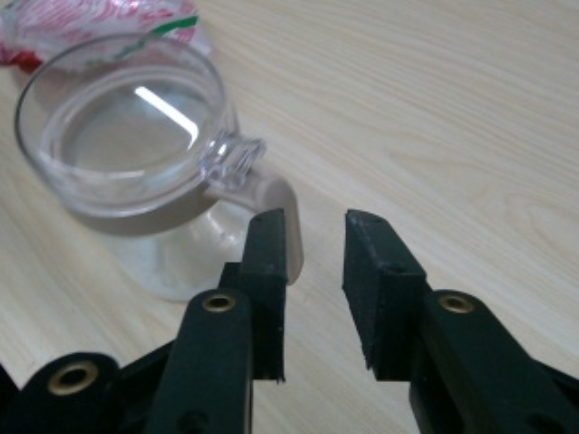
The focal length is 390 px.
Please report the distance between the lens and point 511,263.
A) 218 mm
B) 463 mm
A
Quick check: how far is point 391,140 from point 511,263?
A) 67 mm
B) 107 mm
B
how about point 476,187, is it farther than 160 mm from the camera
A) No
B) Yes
B
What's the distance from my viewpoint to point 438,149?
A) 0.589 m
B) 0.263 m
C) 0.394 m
B
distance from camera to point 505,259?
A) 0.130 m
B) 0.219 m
B
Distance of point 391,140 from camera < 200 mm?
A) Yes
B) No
B
